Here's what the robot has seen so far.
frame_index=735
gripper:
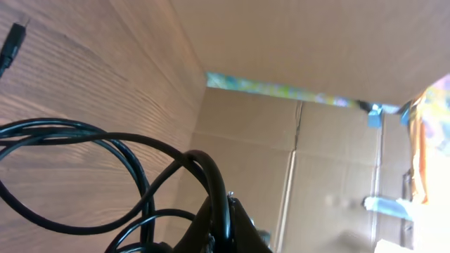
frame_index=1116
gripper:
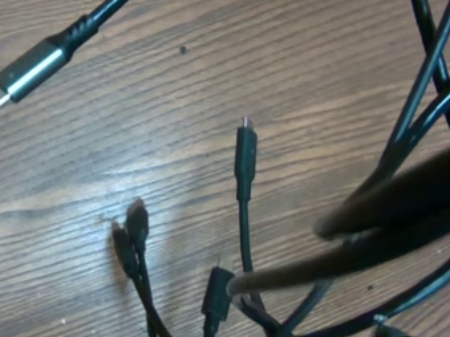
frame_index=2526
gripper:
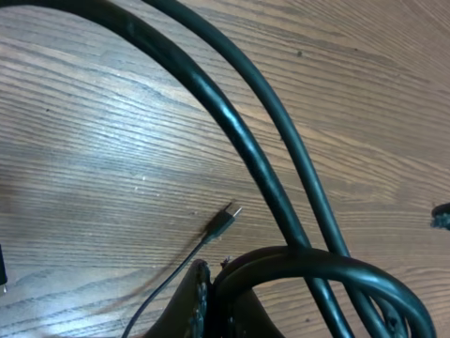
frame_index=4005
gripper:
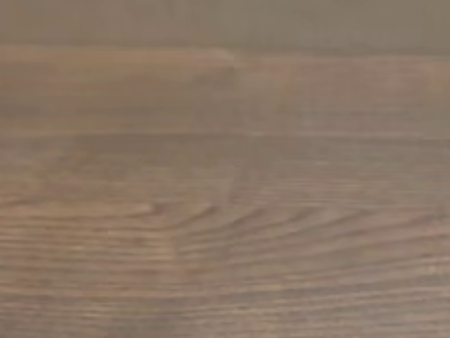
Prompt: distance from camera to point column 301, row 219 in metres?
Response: 0.395 m

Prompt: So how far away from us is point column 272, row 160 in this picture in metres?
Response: 0.453 m

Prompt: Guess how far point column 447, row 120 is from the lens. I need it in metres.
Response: 0.490 m

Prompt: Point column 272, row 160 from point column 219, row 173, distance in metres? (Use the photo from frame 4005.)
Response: 0.040 m

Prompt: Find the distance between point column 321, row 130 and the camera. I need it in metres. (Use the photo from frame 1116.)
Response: 0.354 m

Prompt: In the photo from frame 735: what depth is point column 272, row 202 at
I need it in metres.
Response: 0.858 m

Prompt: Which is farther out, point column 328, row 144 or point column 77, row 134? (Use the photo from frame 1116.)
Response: Point column 328, row 144

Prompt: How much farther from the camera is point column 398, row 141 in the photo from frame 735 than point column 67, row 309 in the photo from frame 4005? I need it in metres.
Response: 0.489 m

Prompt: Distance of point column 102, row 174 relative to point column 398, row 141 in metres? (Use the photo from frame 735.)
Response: 0.961 m

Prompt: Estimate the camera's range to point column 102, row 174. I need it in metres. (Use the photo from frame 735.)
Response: 0.479 m

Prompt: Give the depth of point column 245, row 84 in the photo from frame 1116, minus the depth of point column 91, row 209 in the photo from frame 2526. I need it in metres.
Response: 0.102 m

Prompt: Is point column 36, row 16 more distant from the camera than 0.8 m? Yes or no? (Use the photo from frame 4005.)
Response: No

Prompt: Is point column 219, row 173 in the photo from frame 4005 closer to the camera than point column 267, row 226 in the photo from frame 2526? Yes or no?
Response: No

